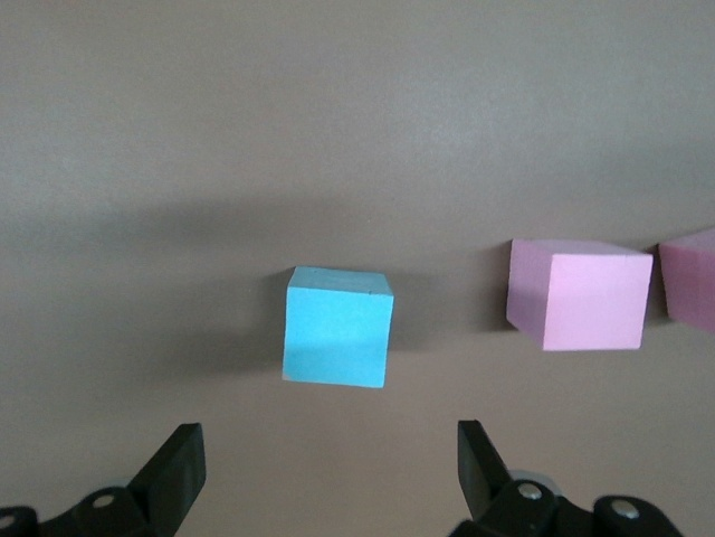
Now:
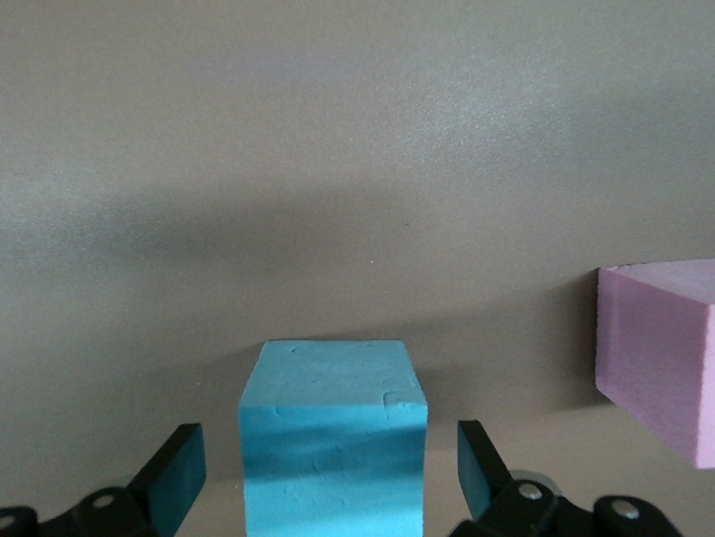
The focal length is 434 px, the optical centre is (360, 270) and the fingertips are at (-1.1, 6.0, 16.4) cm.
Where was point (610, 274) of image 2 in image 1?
[518, 243]
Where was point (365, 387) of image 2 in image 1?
[359, 287]
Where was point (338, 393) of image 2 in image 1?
[343, 287]
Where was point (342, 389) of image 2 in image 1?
[345, 286]
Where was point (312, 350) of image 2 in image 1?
[326, 272]
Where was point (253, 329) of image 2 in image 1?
[288, 258]
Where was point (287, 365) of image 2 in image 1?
[312, 275]
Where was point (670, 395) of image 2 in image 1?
[536, 309]
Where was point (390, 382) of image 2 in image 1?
[374, 287]
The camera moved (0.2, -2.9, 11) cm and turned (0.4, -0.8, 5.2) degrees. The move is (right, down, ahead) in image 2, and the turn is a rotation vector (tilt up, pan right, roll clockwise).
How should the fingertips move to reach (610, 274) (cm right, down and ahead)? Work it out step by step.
In image 1: (518, 243)
Lens distortion: small
With the camera's turn undone = (518, 243) rotated by (-0.4, 0.8, -5.2) degrees = (522, 231)
Disparity in x = 522 - 610 = -88 px
Pixels from centre = 522 - 360 = 162 px
Depth = (focal length × move right - pixels from centre × move ahead) / disparity = (434 × 0.2 - 162 × 11) / (-88) = (86.8 - 1782) / (-88) = -1695.2 / (-88) = 19.3 cm
Right of the camera = (x - centre x) × depth / focal length = (610 - 360) × 19.3 / 434 = 11.1 cm
Down from the camera = (y - centre y) × depth / focal length = (274 - 270) × 19.3 / 434 = 0.2 cm
From the fingertips = (right, down, depth) - fingertips = (11.1, 0.2, 19.3) - (-1.1, 6.0, 16.4) = (12.2, -5.8, 2.9) cm
If I closed now, would that point be between the fingertips? no
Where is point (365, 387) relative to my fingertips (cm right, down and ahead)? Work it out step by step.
In image 1: (359, 287)
Lens distortion: small
With the camera's turn undone = (359, 287) rotated by (-0.4, 0.8, -5.2) degrees = (367, 290)
Disparity in y = 290 - 387 = -97 px
Pixels from centre = 290 - 270 = 20 px
Depth = (focal length × move down - pixels from centre × move ahead) / disparity = (434 × (-2.9) - 20 × 11) / (-97) = (-1258.6 - 220) / (-97) = -1478.6 / (-97) = 15.2 cm
Right of the camera = (x - centre x) × depth / focal length = (365 - 360) × 15.2 / 434 = 0.2 cm
Down from the camera = (y - centre y) × depth / focal length = (387 - 270) × 15.2 / 434 = 4.1 cm
From the fingertips = (right, down, depth) - fingertips = (0.2, 4.1, 15.2) - (-1.1, 6.0, 16.4) = (1.3, -1.9, -1.2) cm
If I closed now, would that point be between the fingertips? no
